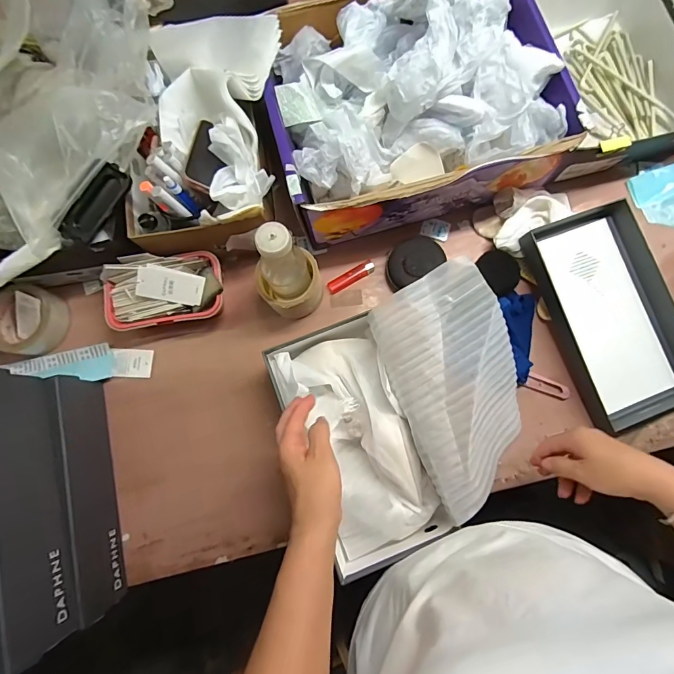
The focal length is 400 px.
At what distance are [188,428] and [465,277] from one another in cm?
46.0

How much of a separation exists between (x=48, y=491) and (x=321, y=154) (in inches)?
20.62

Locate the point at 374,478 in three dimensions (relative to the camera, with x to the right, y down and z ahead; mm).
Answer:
(51, 179, 522)

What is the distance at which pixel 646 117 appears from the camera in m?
0.617

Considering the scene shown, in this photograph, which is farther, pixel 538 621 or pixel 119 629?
pixel 119 629

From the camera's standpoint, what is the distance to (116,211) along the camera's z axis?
0.554 m

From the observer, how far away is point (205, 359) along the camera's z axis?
642 millimetres

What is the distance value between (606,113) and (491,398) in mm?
538

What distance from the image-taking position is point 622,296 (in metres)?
0.583

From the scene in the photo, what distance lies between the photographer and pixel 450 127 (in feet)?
1.823

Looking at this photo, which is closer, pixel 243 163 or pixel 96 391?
pixel 243 163

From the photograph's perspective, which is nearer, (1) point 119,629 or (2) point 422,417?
(2) point 422,417

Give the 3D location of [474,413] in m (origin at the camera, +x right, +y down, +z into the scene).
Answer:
(0.169, 0.091, 0.481)

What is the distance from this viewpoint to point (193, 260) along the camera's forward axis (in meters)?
0.599

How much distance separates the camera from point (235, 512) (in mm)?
601

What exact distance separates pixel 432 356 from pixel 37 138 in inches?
22.20

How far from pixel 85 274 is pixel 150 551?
0.416 m

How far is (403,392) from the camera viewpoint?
0.515 metres

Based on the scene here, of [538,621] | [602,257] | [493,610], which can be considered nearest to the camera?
[538,621]

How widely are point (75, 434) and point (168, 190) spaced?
0.341 meters

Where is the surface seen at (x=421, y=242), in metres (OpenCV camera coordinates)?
(0.131, -0.145, 0.601)

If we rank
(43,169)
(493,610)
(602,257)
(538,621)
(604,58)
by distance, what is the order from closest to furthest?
(538,621) → (493,610) → (43,169) → (602,257) → (604,58)

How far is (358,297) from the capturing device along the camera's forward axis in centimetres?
63.4
